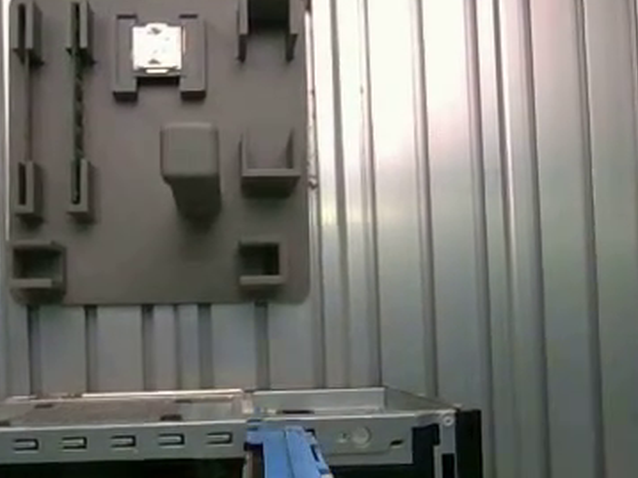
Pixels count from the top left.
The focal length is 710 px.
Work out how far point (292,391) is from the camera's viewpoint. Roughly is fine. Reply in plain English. From the viewpoint of this photo, point (292,391) is 48 cm away.
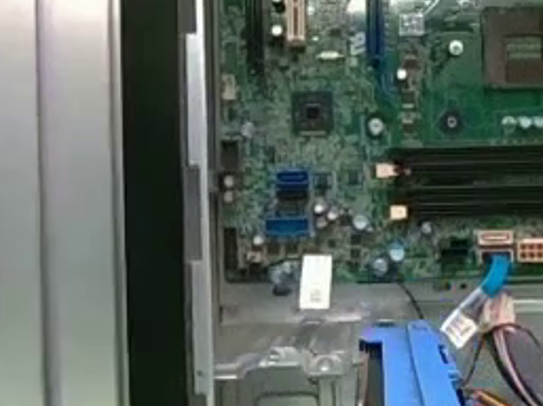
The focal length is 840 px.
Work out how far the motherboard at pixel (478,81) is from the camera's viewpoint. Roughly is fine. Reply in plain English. From the viewpoint of this photo, the motherboard at pixel (478,81) is 42 cm away.
